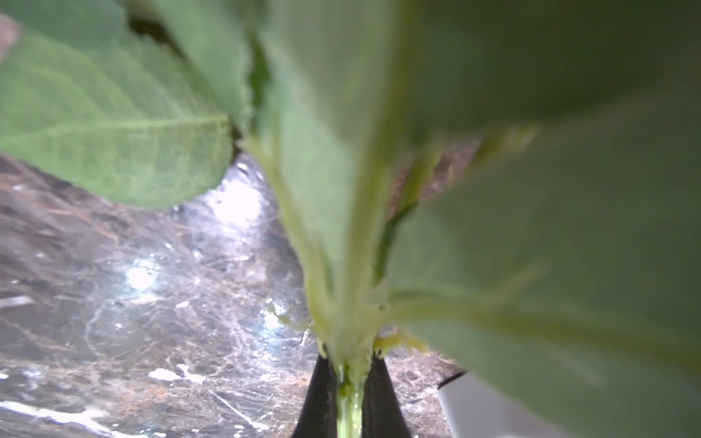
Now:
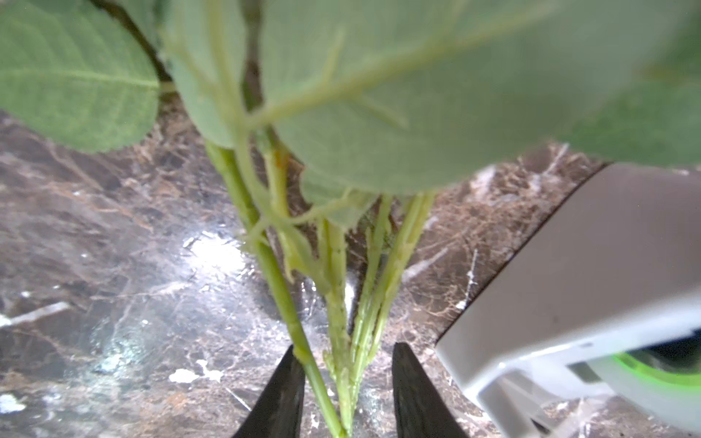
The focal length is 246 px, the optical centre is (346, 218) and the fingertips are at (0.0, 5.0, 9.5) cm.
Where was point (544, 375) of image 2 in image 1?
out of view
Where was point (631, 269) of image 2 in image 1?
out of view
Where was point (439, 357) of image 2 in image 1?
[439, 398]
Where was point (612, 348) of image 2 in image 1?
out of view
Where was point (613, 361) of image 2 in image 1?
out of view
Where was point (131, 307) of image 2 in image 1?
[102, 310]
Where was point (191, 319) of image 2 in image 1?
[169, 329]
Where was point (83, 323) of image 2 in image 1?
[51, 318]
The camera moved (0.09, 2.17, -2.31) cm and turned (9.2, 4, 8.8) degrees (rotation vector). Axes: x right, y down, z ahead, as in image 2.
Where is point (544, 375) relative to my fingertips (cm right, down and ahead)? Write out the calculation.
In image 1: out of view, so can't triangulate
Estimated depth ~ 9.9 cm
Right of the camera ~ 8.1 cm
Down from the camera ~ 6.0 cm
Offset = (right, down, depth) - fingertips = (8.1, 6.0, 9.9) - (0.0, 5.0, 9.5) = (8.1, 1.0, 0.4) cm
Is that point where the fingertips would close? no
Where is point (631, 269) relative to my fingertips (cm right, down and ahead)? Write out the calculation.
In image 1: out of view, so can't triangulate
Estimated depth ~ 8.2 cm
Right of the camera = (x - centre x) * depth / focal length = (631 - 346) * 8.2 / 246 = 9.5 cm
Down from the camera = (y - centre y) * depth / focal length = (269 - 218) * 8.2 / 246 = 1.7 cm
Offset = (right, down, depth) - fingertips = (9.5, 1.7, 8.2) - (0.0, 5.0, 9.5) = (9.5, -3.3, -1.3) cm
Is that point where the fingertips would close? no
